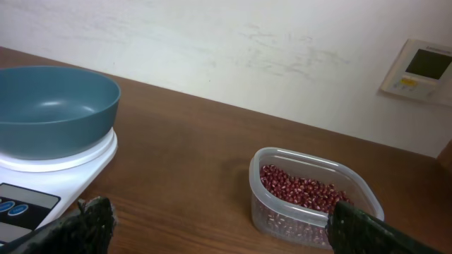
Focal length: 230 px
<question>So is the bowl seen at column 60, row 99 left of the fingers, or right of them?</question>
<answer>left</answer>
<question>Lateral offset, tool tip to the scale seen at column 43, row 184 (centimetres)? Digits only. Count right as positive.</question>
<answer>-20.7</answer>
<question>Robot self-check: advance 20 centimeters in gripper direction; still short of the bowl seen at column 60, row 99?</question>
<answer>yes</answer>
<question>Moving forward 30 centimeters along where it's aimed, does the hand stay short of the scale seen at column 43, row 184?</question>
<answer>no</answer>
